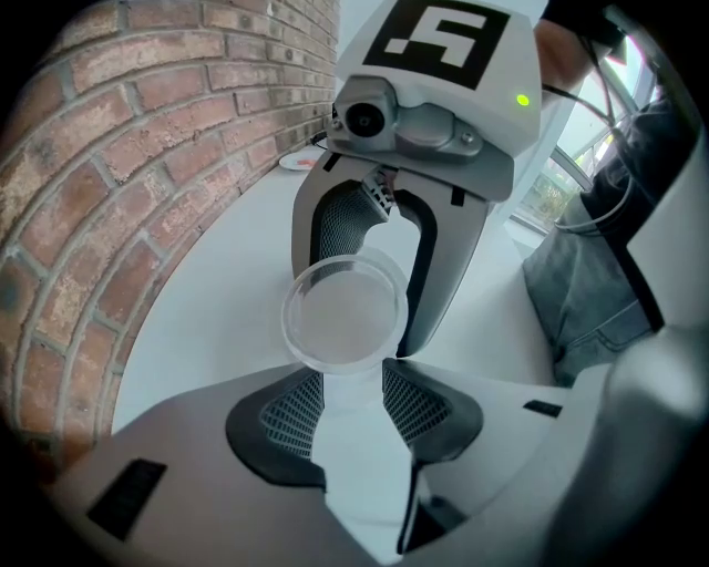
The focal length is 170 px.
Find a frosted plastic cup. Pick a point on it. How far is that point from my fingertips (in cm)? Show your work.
Where the fingertips would meet: pixel (365, 357), depth ≈ 11.0 cm
Frosted plastic cup: pixel (346, 310), depth ≈ 7.5 cm
Ahead = object depth - fingertip depth = 7.5 - 11.0 = -3.5 cm
Right of the fingertips ≈ -1.2 cm
Down from the fingertips ≈ -4.0 cm
Distance = √(ahead² + right² + down²) = √((-3.5)² + (-1.2)² + (-4.0)²) = 5.4 cm
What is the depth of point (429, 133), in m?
0.07
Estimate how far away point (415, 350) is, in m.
0.10
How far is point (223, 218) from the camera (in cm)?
25.3
